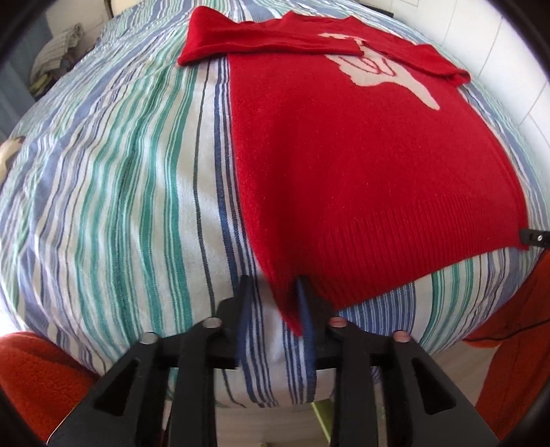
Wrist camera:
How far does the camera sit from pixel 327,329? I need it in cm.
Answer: Around 7.4 cm.
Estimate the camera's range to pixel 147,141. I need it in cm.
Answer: Pixel 147,141 sits about 14.3 cm away.
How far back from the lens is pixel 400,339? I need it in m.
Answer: Approximately 0.063 m.
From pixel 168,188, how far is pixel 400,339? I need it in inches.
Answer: 5.9 in or so.
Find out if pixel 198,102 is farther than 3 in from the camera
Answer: yes
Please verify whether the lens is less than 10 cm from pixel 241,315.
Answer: yes
